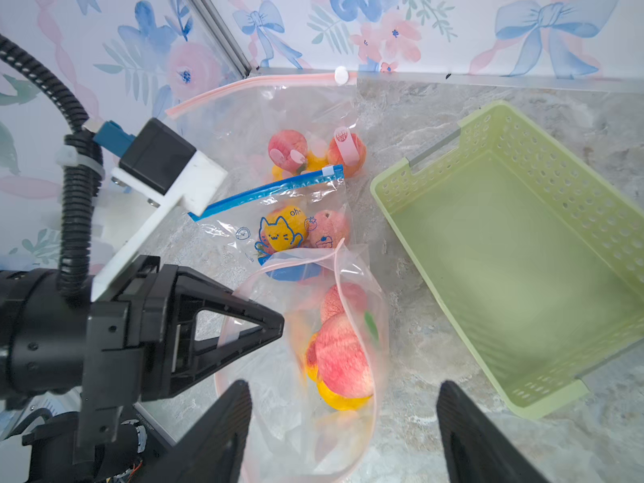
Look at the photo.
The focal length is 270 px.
side shift to align with the blue-zippered printed bag at (269,192) (mm; use signs: + is left): 103
depth of the blue-zippered printed bag at (269,192) (mm): 354
